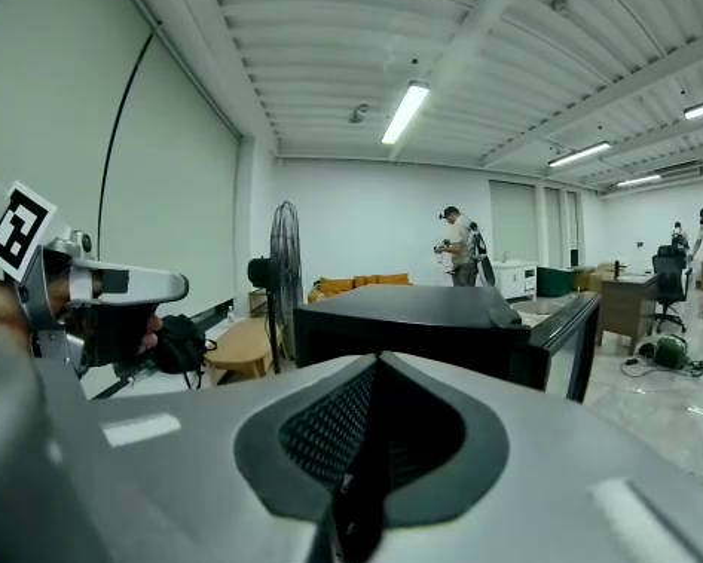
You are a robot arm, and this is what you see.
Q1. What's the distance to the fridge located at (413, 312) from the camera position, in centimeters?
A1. Its depth is about 39 cm.

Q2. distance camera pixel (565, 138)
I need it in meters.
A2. Around 2.05 m.

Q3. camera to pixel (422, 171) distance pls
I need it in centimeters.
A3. Looks like 338 cm.

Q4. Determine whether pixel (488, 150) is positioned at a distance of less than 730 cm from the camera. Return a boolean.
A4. True

